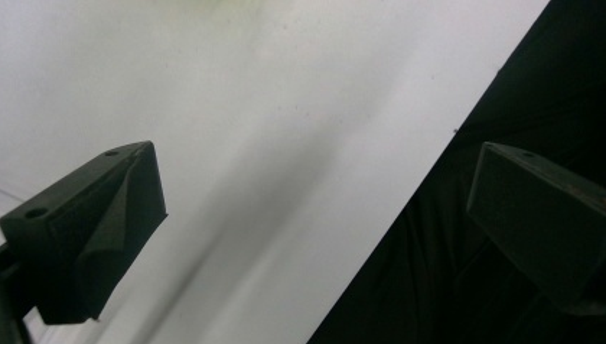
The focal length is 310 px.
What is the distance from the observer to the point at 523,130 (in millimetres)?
224

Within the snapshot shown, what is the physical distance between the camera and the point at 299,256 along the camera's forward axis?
15.9 cm

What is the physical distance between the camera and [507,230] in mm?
79

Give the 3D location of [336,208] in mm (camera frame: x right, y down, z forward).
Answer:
(17, 18, 157)

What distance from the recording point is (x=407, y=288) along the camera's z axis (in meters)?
0.23

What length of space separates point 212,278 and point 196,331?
30 millimetres

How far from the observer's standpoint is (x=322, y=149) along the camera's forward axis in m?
0.15

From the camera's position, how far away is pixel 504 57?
15.8cm

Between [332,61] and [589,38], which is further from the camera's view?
[589,38]

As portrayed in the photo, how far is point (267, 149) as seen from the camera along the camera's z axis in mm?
144

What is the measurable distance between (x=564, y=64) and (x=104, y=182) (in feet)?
0.92

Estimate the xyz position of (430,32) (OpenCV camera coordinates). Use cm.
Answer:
(6.0, -6.6, 14.7)

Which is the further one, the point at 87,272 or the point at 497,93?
the point at 497,93

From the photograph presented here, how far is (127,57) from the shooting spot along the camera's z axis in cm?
12.4

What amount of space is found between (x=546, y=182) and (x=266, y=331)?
14.5cm

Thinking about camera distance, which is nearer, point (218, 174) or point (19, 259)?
point (19, 259)

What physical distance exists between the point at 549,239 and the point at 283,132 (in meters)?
0.10

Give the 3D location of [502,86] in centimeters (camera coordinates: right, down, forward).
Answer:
(13.7, -5.9, 21.3)

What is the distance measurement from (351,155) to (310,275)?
65 millimetres

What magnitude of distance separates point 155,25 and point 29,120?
6.1 centimetres

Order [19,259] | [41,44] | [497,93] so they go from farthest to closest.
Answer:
[497,93]
[41,44]
[19,259]

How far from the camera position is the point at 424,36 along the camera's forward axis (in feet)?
0.48

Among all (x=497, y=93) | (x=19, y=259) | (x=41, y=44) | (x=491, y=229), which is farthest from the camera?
(x=497, y=93)
